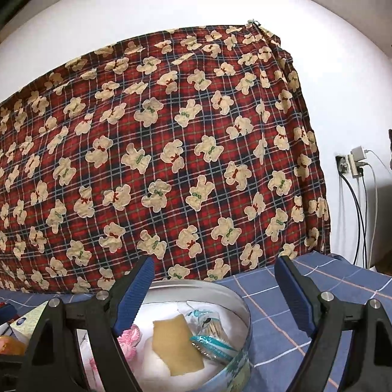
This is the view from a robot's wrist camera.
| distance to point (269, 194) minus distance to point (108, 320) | 0.42 m |
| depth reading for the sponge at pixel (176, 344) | 0.15 m |
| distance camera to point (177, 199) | 0.45 m |
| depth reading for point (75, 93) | 0.41 m |
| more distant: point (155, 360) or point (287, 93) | point (287, 93) |
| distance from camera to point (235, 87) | 0.48 m |
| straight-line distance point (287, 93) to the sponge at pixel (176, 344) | 0.66 m |
